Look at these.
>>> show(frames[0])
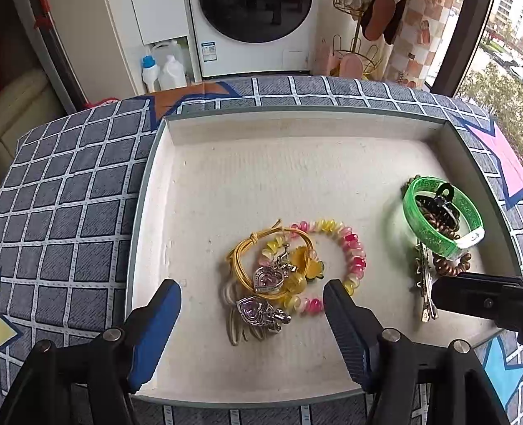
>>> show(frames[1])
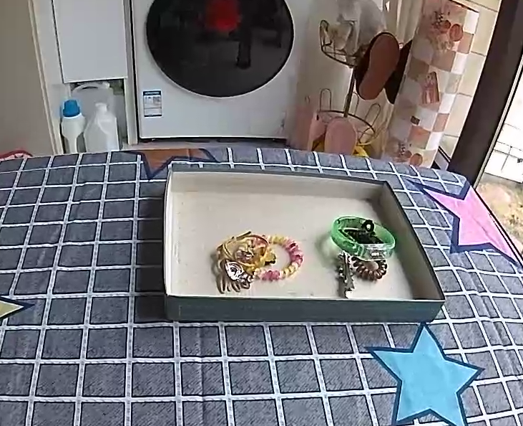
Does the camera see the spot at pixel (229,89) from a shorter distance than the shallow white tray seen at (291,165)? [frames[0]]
no
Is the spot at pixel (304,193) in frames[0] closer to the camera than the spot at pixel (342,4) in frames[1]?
yes
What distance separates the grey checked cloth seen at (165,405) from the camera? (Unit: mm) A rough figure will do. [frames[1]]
329
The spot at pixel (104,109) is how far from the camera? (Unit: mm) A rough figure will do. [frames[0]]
263
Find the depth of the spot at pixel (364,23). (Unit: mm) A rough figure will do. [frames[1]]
1358
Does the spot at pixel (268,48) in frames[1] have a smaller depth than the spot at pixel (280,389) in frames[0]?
no
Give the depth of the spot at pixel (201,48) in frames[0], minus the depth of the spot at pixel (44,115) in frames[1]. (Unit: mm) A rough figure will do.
-157
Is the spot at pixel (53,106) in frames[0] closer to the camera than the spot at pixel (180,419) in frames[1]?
no
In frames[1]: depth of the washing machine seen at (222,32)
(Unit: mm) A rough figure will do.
1423
